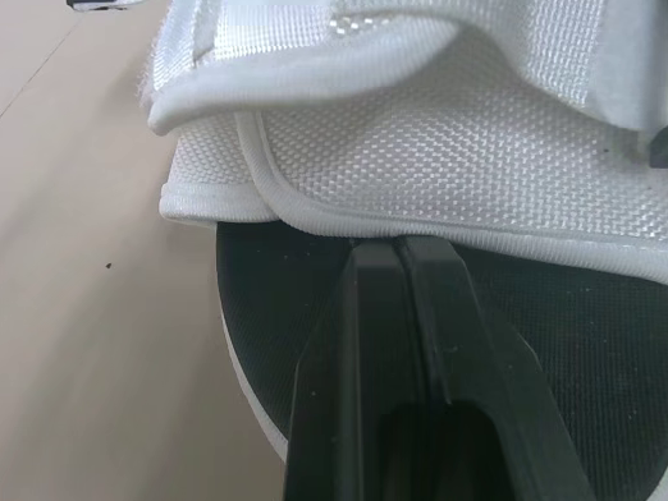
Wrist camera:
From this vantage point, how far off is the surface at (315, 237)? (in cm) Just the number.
10.9
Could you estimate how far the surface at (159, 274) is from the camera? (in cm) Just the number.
15.5
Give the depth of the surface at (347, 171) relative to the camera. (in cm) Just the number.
9.6
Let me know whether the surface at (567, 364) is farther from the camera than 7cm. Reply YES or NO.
YES
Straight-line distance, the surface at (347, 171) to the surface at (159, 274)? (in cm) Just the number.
8.4
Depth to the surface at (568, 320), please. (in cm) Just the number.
9.3
